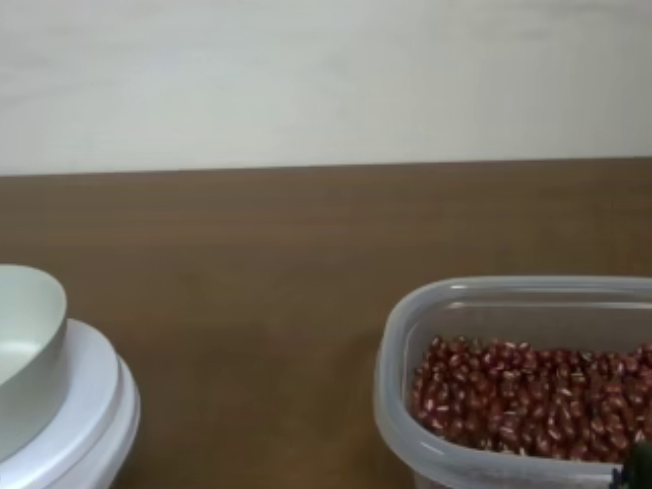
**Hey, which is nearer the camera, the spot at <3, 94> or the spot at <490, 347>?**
Pretty sure it's the spot at <490, 347>.

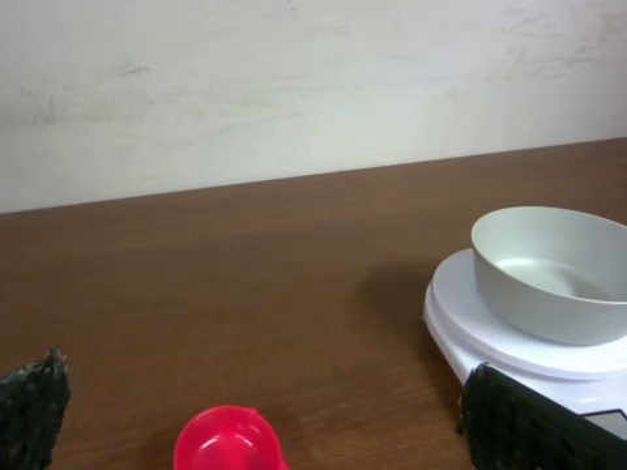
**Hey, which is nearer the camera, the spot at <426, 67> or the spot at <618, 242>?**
Pretty sure it's the spot at <618, 242>.

